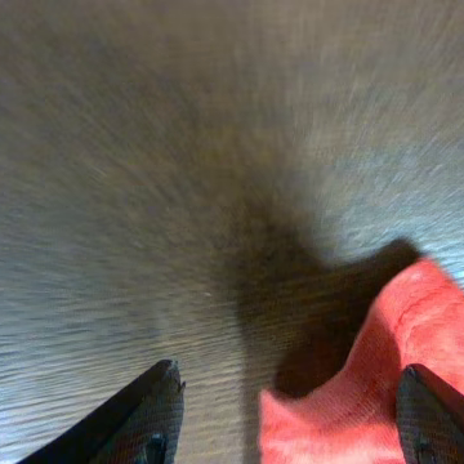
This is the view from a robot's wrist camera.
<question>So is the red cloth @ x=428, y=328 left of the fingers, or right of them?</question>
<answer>Right.</answer>
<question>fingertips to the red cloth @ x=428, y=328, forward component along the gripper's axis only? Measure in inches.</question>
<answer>Approximately 0.9 in.</answer>
